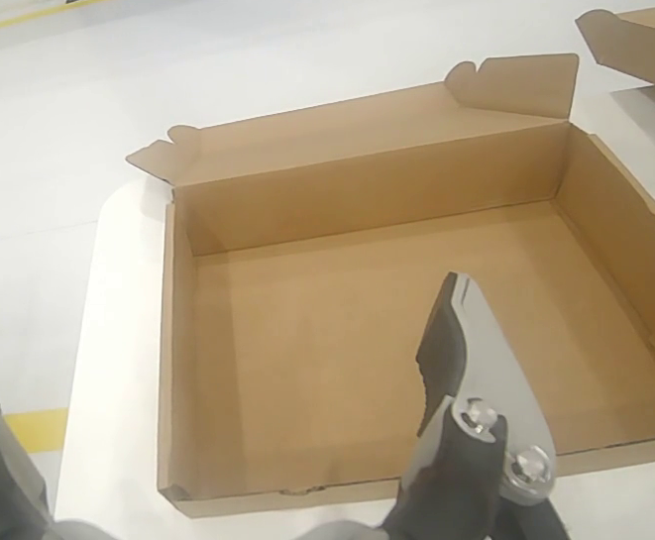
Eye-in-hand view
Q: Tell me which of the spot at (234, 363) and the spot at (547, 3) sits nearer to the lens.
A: The spot at (234, 363)
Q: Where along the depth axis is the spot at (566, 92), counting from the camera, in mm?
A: 406 millimetres
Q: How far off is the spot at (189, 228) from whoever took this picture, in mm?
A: 389 millimetres
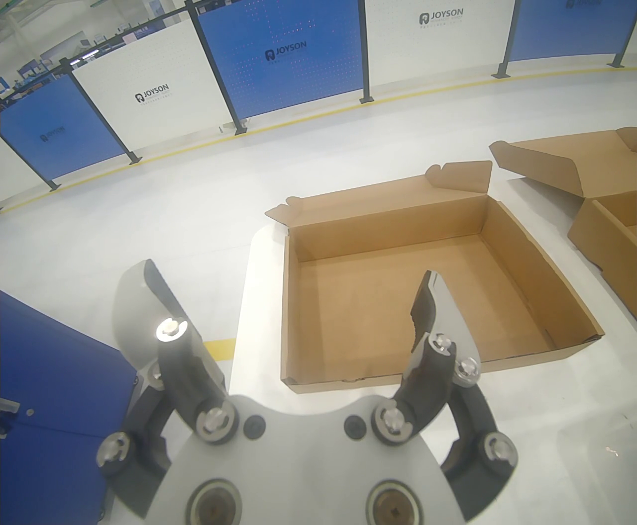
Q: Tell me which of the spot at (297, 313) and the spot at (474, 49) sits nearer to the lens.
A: The spot at (297, 313)
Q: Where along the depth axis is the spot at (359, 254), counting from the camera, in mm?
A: 406 millimetres
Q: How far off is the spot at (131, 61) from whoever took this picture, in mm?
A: 2236 millimetres
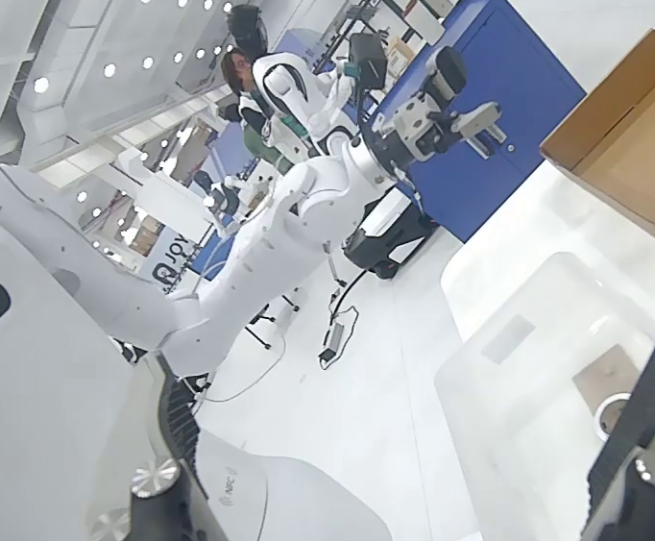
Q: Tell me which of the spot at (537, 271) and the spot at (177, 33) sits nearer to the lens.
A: The spot at (537, 271)
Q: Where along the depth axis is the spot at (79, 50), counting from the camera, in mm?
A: 5546 millimetres
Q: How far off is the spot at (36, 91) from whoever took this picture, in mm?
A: 5421 millimetres
